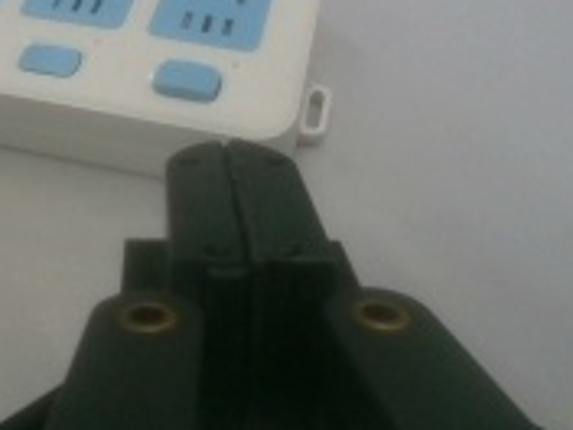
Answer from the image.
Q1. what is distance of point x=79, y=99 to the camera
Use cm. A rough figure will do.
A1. 19cm.

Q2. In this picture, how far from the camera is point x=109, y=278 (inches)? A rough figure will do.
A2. 8in.

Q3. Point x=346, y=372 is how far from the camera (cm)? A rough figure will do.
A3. 7cm.

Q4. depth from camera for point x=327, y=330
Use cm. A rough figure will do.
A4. 7cm.

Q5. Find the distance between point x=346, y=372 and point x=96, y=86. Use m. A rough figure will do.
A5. 0.15m.

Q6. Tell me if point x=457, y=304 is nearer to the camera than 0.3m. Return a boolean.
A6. True

